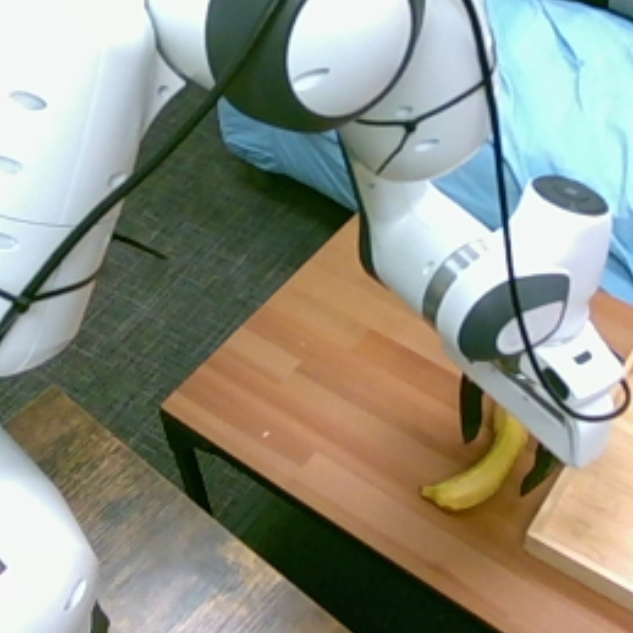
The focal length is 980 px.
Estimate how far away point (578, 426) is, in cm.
87.0
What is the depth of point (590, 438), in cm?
87.9
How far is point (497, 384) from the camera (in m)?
0.961
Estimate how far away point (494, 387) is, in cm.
96.5
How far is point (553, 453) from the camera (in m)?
0.932
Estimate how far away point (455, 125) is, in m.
0.599
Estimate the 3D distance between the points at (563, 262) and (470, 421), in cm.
28.7
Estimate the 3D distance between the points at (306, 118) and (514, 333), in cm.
38.2
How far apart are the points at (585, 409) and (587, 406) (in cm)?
0.4
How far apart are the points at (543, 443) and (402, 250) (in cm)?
26.0
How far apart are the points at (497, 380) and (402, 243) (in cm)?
21.3
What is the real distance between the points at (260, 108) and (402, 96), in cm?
14.0
